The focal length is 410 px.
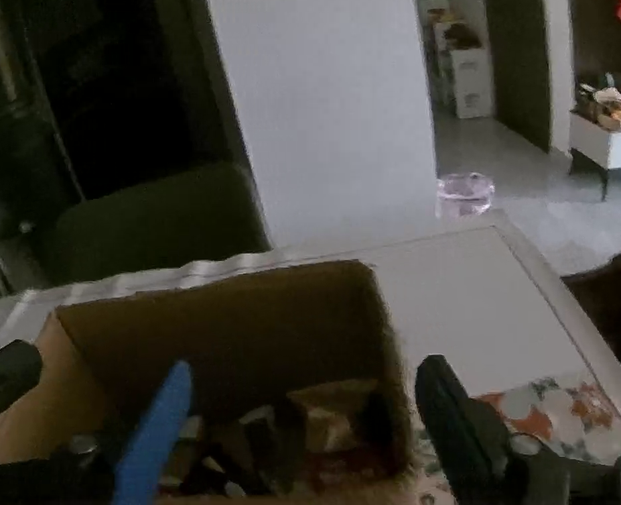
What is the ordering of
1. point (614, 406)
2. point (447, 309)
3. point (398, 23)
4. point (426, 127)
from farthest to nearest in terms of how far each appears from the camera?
point (426, 127) > point (398, 23) > point (447, 309) > point (614, 406)

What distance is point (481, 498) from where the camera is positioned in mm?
70

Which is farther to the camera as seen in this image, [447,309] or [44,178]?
[44,178]

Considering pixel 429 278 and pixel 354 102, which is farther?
pixel 354 102

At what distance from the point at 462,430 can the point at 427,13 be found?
4031 mm

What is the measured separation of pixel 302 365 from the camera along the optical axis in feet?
0.945

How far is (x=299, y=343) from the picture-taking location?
10.88 inches

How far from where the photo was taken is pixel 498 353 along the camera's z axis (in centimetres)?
34.2

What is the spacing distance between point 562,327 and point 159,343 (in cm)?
35.9

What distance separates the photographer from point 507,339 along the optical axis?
13.86 inches

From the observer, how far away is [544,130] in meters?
2.335

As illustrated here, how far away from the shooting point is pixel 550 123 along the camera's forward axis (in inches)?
87.79

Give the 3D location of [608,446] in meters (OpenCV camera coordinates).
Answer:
(0.230, 0.150, 0.230)

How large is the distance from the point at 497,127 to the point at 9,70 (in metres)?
3.152

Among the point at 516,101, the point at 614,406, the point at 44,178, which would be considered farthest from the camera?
the point at 516,101

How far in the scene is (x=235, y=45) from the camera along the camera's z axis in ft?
3.585

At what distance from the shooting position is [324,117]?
4.023 feet

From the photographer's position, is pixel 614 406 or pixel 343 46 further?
pixel 343 46

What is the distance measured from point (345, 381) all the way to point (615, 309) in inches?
15.37

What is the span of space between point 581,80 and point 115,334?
2478 mm

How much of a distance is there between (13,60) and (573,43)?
104.17 inches

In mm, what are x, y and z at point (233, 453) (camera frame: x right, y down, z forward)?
(-61, 161, 300)

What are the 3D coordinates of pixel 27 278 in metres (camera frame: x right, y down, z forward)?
(-1.371, 0.130, 1.666)
